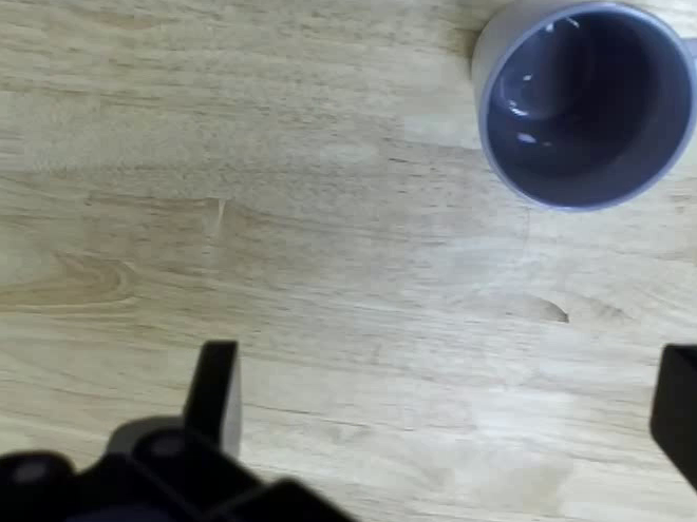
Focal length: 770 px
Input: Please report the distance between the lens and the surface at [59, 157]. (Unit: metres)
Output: Estimated at 0.469 metres.
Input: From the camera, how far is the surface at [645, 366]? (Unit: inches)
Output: Looks like 19.9 inches.
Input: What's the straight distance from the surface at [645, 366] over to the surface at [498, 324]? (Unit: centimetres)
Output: I get 9.8 centimetres.
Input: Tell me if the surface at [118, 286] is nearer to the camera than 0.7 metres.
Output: Yes.
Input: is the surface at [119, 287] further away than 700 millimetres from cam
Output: No.
